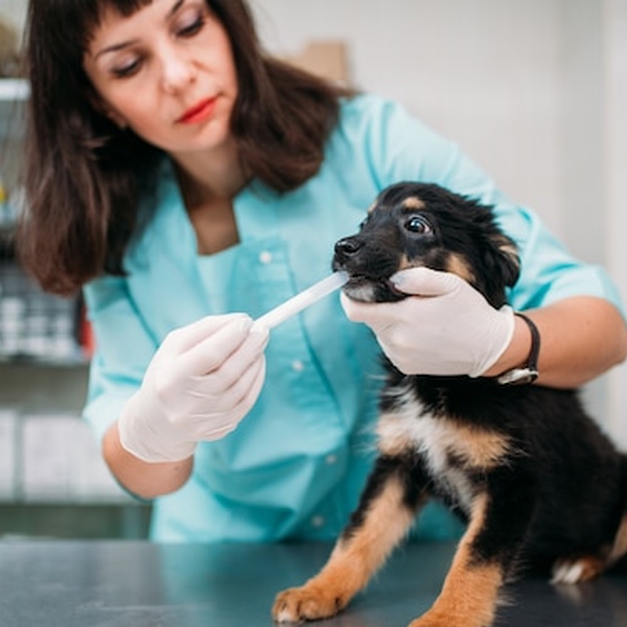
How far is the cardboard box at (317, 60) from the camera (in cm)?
294.9
